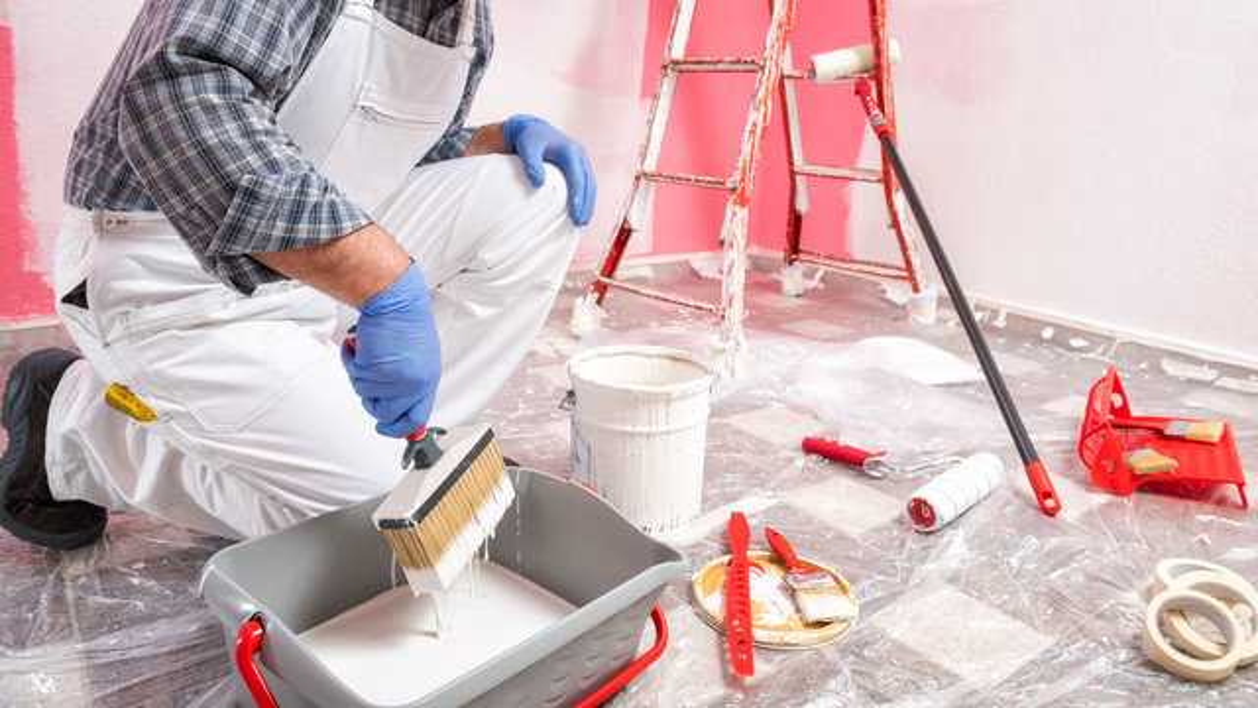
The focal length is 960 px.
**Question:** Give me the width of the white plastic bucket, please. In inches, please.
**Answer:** 10.9 inches.

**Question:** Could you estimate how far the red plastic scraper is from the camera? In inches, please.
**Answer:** 48.6 inches.

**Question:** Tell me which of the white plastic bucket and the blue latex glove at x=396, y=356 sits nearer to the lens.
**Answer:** The blue latex glove.

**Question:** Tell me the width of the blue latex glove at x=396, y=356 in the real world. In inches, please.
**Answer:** 4.5 inches.

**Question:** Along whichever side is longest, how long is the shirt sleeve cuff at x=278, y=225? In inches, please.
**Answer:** 6.5 inches.

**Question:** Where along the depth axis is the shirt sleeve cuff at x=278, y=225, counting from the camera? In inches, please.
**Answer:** 40.0 inches.

